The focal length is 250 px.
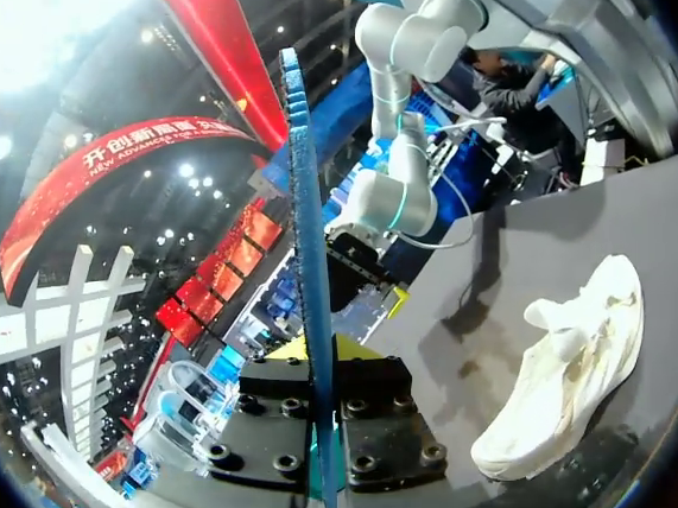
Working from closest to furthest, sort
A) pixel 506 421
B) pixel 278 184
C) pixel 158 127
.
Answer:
1. pixel 506 421
2. pixel 278 184
3. pixel 158 127

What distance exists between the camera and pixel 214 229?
6775 mm

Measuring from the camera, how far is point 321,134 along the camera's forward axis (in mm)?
2406

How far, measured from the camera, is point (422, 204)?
0.435 m

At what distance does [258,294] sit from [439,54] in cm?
687.0

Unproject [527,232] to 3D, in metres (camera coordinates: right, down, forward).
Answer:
(0.433, -0.045, 0.456)

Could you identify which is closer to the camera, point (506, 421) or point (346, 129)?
point (506, 421)

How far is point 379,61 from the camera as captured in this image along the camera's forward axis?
0.369 meters

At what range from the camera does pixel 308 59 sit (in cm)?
468.4

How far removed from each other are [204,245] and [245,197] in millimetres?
1923

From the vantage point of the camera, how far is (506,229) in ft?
1.819

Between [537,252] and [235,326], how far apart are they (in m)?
7.117

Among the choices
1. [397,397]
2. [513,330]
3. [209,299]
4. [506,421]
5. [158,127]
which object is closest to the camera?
[397,397]

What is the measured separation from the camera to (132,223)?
4.219 m

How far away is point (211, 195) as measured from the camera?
589.6 cm

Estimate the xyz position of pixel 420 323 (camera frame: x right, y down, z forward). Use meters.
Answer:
(0.237, 0.203, 0.685)

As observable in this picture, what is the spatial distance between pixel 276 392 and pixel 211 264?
7.537m

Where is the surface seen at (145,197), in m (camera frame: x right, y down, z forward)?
(-4.197, -1.167, 4.161)

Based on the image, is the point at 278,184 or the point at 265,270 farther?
the point at 265,270

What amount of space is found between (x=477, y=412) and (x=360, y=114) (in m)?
2.775

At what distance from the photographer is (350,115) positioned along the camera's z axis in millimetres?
2391

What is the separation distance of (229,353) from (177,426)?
2703mm

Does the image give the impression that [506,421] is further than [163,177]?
No
